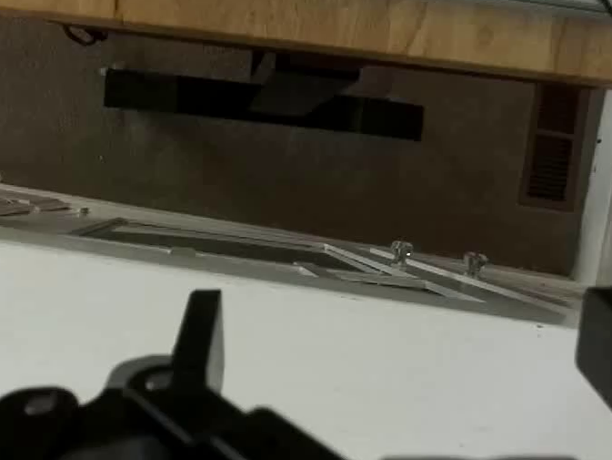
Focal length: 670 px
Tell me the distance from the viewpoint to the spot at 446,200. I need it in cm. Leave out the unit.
122.6
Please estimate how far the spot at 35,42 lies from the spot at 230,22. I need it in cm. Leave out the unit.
80.4
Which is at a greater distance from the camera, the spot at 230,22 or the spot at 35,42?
spot at 35,42
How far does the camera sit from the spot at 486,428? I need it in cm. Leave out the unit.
34.6
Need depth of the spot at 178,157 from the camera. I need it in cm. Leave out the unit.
115.3
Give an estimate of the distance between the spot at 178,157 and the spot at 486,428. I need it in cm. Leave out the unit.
89.6
